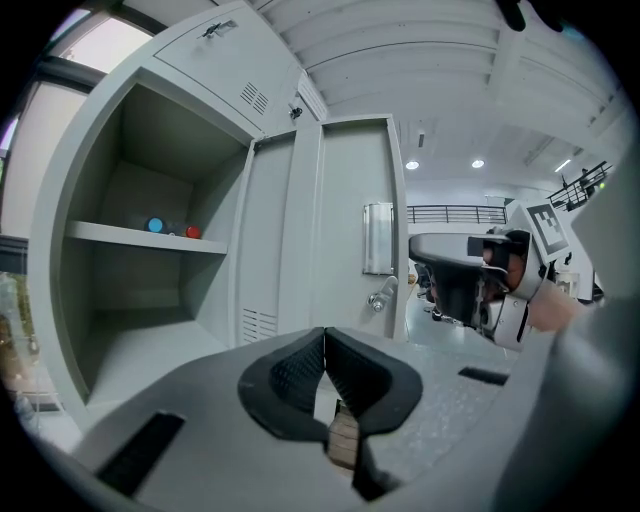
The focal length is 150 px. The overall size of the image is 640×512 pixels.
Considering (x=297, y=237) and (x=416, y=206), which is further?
(x=416, y=206)

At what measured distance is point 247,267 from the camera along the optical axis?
0.25m

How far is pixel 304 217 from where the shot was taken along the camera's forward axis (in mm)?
223

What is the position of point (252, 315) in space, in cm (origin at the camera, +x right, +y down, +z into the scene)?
(-11.9, 10.7, 24.0)

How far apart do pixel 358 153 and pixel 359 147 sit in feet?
0.04

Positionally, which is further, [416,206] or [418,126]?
[416,206]

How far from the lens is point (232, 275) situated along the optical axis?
221 mm

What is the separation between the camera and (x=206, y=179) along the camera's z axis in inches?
14.95

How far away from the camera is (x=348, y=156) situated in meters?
0.22

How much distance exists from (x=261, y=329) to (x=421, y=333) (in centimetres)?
210.5

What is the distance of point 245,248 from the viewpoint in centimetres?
24.8

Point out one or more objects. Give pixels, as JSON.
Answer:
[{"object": "door", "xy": [344, 280]}]

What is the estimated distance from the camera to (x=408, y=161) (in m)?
4.67

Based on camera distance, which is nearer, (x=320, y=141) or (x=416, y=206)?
(x=320, y=141)

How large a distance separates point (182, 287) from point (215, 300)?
26.0 cm

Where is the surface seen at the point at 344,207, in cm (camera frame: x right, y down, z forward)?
(3.4, -6.8, 21.3)

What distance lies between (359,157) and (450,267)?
0.660 feet

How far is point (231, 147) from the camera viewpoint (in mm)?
273
